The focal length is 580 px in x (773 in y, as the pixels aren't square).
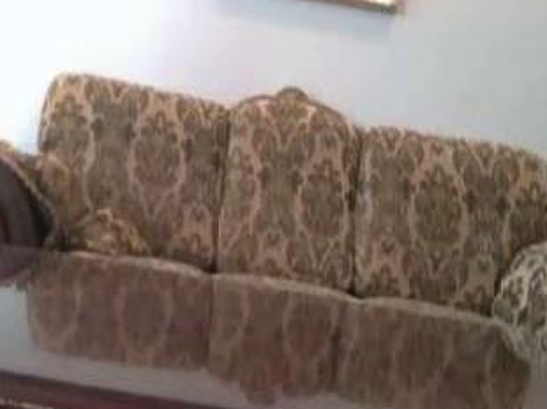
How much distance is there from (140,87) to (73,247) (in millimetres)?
740

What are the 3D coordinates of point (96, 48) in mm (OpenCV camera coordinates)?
(-807, -531, 2564)

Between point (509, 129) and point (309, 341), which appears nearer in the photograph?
point (309, 341)

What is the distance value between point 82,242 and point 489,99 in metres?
1.87

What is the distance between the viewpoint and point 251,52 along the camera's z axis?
2.63 m

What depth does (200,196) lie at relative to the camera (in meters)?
2.27

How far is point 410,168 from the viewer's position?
2368mm

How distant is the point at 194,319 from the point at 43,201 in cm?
112.4

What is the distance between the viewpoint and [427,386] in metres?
0.67

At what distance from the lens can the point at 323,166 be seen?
2.35 meters

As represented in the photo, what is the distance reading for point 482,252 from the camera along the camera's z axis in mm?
2339

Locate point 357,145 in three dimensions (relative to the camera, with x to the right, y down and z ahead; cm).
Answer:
(32.4, -17.4, 240.5)

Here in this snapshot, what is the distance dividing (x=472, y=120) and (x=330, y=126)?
2.355 ft

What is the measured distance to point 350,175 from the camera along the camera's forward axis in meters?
2.37

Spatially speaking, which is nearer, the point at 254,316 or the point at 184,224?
the point at 254,316

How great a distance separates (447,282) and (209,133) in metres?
1.02

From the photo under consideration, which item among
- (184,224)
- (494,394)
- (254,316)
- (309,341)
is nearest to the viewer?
(494,394)

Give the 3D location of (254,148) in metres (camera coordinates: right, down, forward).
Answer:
(-0.084, -0.165, 2.338)

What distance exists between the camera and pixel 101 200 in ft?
6.38

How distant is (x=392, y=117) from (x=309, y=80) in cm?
38.8

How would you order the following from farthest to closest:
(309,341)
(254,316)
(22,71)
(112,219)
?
(22,71) > (112,219) > (254,316) > (309,341)

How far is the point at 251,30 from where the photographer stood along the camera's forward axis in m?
2.64

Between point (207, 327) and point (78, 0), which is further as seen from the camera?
point (78, 0)
